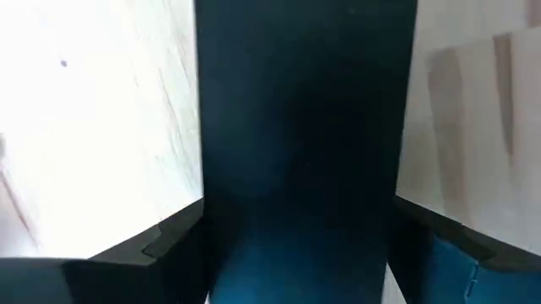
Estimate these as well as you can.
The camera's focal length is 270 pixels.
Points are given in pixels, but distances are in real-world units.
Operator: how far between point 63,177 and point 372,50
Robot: around 162 millimeters
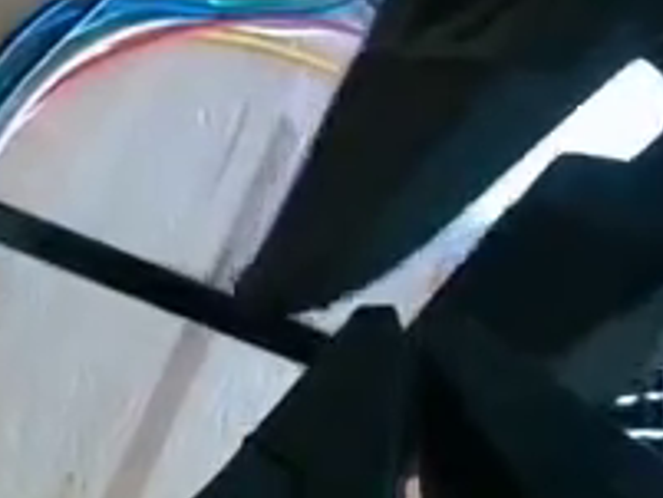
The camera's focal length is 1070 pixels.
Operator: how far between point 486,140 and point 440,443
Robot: around 40 millimeters
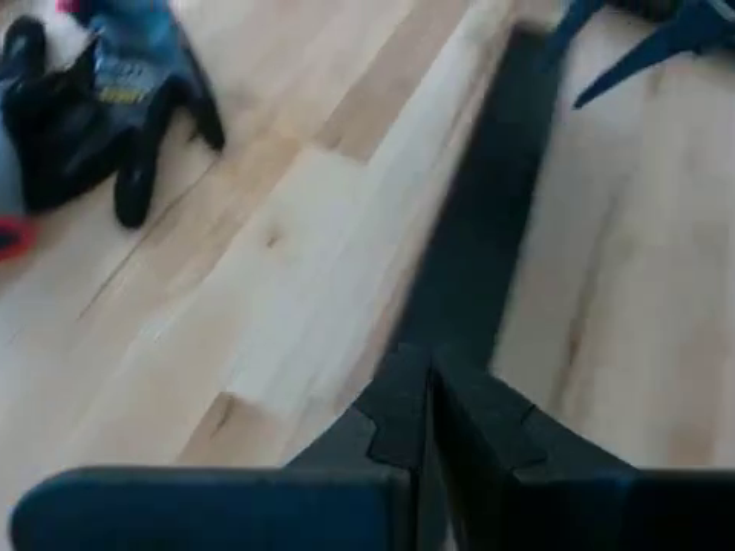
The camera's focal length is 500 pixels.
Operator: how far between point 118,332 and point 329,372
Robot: around 116 millimeters
